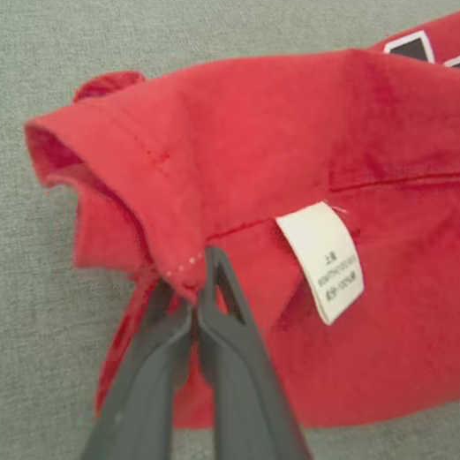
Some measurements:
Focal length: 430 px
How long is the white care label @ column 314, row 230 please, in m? Approximately 0.030 metres.
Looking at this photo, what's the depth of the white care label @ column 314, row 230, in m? Approximately 0.123 metres.
